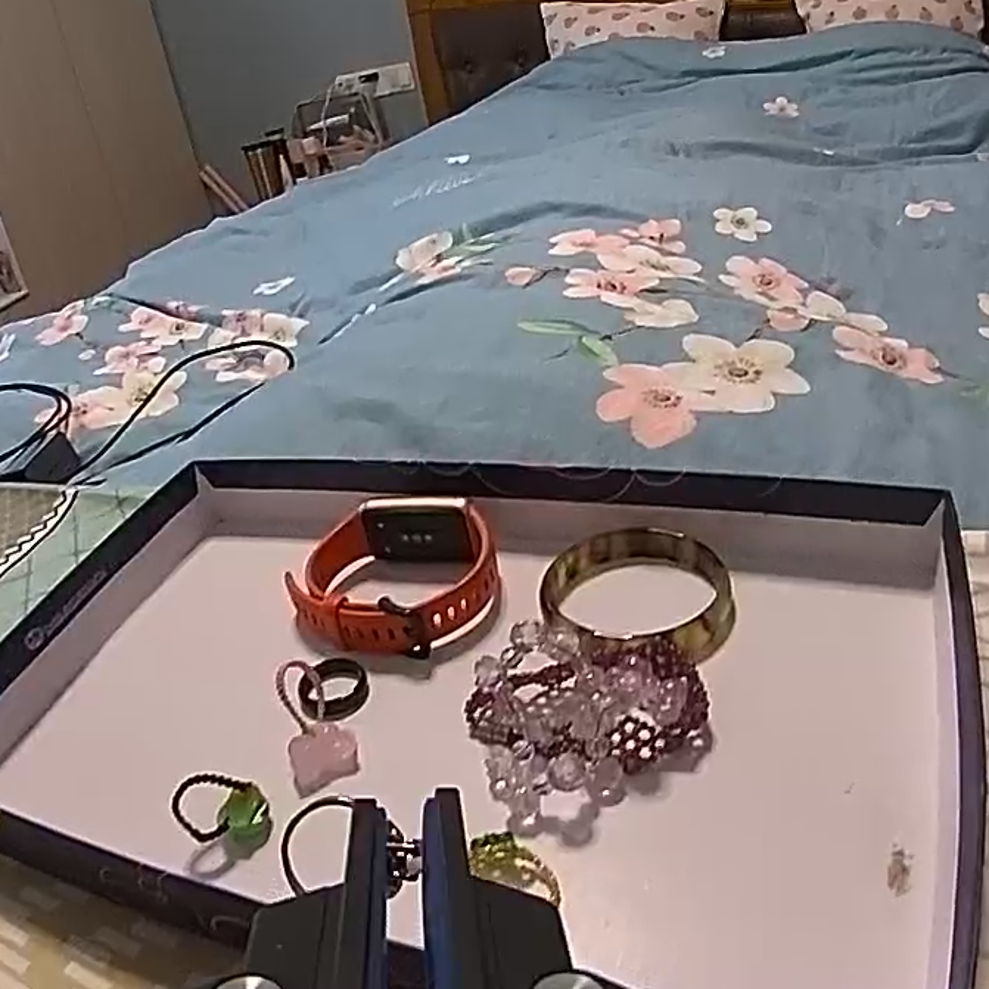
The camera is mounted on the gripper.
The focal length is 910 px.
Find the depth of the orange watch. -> about 33.0 centimetres
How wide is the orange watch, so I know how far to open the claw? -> about 7.0 centimetres
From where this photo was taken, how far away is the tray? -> about 19.8 centimetres
